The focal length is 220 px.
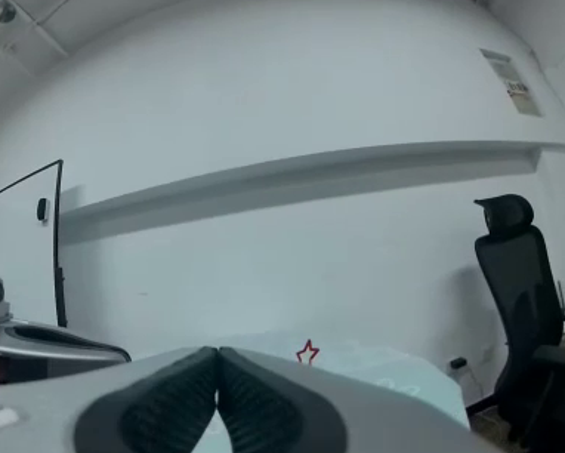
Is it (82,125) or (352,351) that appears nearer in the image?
(352,351)

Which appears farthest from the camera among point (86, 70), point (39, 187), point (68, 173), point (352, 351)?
point (86, 70)

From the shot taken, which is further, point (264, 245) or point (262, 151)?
point (264, 245)

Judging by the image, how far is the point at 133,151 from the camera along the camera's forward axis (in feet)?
3.051

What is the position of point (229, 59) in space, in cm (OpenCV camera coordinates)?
(-23.8, -92.3, 105.3)

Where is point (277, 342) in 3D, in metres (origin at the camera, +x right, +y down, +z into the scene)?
(-0.004, 0.453, 0.825)

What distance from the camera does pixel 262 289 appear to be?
1.006m

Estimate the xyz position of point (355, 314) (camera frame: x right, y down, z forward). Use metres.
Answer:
(0.349, 0.397, 1.011)

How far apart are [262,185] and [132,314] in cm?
96.1

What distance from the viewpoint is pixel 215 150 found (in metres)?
0.945

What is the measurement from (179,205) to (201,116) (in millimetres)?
462

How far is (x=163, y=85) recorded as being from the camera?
3.322 ft

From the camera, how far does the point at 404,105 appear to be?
104.1 centimetres

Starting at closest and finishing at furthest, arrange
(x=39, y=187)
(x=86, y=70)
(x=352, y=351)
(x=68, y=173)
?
(x=352, y=351), (x=39, y=187), (x=68, y=173), (x=86, y=70)

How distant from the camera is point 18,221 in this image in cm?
67.5

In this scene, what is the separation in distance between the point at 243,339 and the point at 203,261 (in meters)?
0.409

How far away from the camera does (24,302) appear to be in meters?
0.610

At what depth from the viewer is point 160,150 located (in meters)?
0.936

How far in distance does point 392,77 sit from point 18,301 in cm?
233.2

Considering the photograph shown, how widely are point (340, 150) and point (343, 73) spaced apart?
46.6cm

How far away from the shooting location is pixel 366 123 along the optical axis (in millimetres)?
1005

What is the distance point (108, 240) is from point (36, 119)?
4.323 feet
